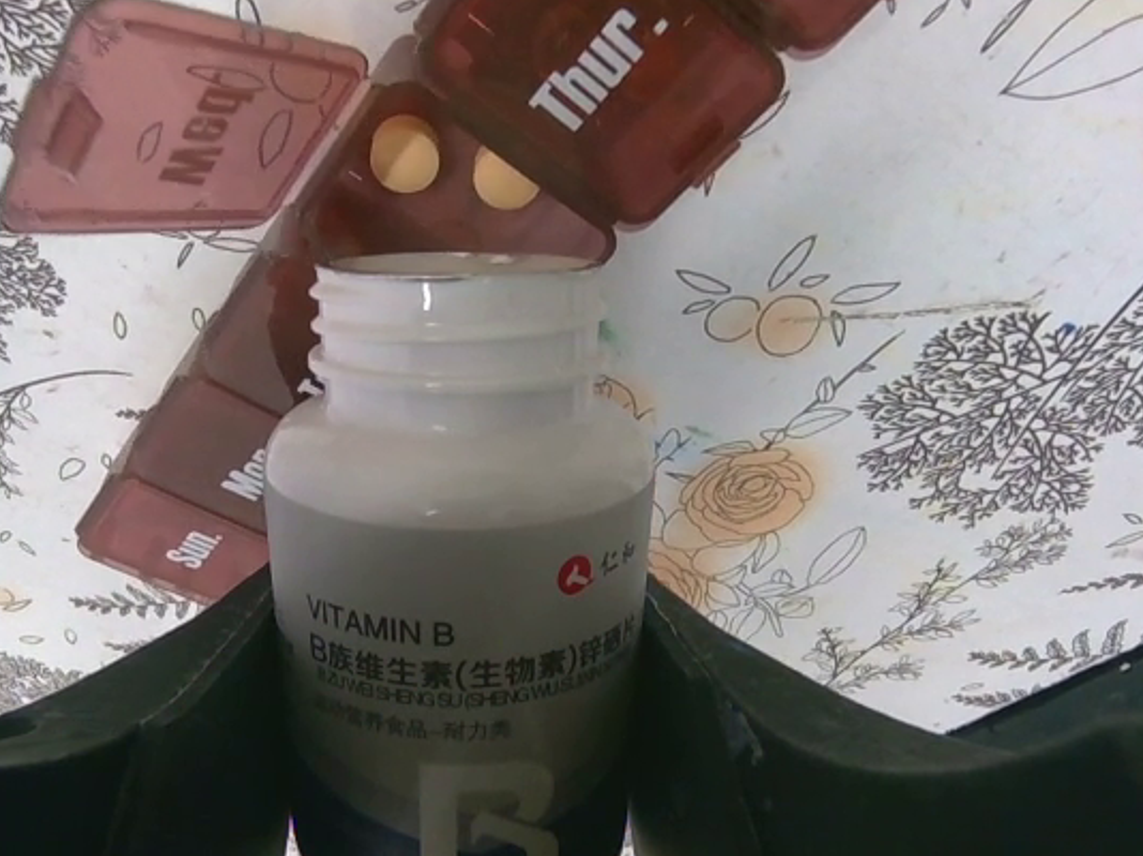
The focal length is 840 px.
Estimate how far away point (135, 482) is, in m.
0.147
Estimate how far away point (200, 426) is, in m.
0.139
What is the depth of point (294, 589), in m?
0.099
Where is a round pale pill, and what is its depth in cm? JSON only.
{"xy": [403, 142], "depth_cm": 10.8}
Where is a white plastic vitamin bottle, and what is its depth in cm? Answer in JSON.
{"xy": [459, 495], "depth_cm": 8.7}
